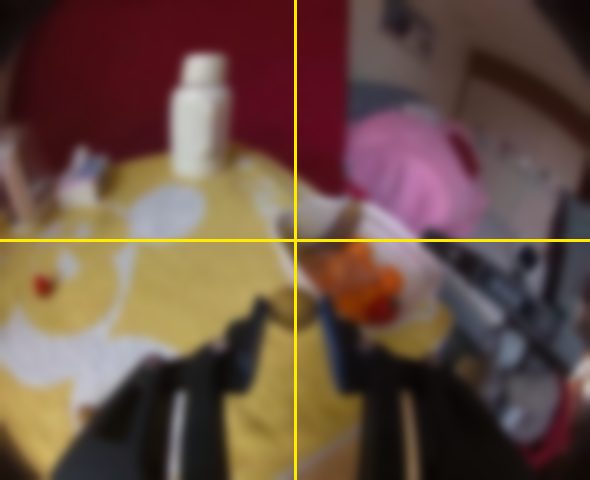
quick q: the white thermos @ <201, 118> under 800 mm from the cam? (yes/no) yes
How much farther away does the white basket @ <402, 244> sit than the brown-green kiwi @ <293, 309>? 151 mm
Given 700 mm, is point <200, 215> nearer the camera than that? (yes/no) yes
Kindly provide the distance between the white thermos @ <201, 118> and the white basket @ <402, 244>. 374 mm
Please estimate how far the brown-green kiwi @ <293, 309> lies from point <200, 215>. 260 mm
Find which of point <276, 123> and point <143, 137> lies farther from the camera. point <276, 123>
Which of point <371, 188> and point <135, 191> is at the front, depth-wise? point <135, 191>
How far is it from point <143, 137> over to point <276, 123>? 597 mm
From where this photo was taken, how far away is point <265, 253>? 290 mm
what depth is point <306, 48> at 820 mm
